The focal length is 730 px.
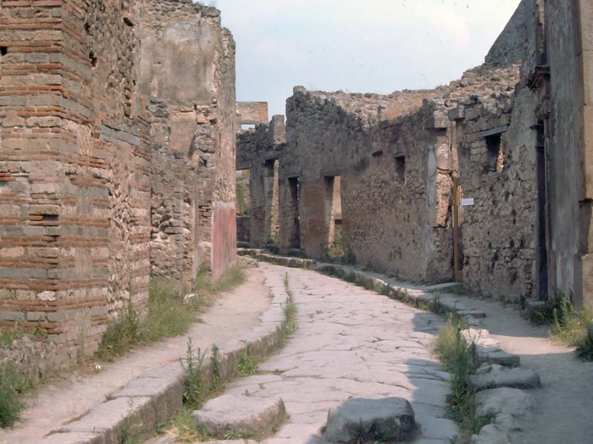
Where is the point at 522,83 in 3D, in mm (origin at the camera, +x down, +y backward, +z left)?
(-1966, -10373, -3202)

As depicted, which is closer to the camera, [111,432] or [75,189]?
[111,432]

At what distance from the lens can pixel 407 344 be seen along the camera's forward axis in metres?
8.26

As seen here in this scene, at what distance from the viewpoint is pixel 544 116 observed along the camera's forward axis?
9.28 metres

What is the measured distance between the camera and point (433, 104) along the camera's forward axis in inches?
531

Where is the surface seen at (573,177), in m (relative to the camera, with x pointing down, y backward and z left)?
(-0.49, -7.99, -3.02)

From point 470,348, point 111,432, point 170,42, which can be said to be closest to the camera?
point 111,432

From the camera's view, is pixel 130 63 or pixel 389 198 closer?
pixel 130 63

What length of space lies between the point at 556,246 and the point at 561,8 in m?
2.80

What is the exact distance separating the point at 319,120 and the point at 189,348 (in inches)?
612

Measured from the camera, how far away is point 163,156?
1016 centimetres

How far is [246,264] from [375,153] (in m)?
4.26

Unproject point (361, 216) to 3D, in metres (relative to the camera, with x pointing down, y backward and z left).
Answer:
(-0.14, -17.86, -1.58)

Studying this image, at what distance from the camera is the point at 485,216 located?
11.6m

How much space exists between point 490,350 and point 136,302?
3.49m

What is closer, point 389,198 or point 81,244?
point 81,244

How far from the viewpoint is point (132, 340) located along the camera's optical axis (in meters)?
6.88

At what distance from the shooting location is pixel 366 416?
4.61 m

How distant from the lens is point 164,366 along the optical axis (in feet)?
19.7

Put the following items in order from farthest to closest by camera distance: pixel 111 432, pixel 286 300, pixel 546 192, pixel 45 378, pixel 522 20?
pixel 522 20 > pixel 286 300 > pixel 546 192 > pixel 45 378 > pixel 111 432

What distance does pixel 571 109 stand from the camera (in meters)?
7.99

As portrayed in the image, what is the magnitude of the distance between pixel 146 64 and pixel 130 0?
6.49m

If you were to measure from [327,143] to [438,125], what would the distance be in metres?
7.11
